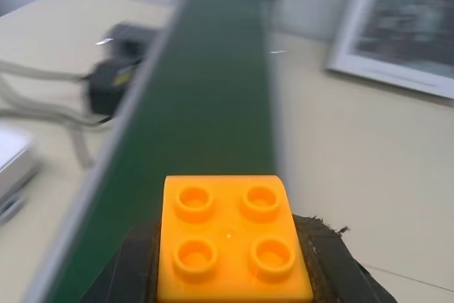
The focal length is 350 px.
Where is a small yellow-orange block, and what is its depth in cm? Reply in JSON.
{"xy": [228, 245], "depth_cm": 7.7}
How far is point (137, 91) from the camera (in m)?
0.229
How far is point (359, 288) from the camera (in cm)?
6.3
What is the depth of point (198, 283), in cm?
7.1
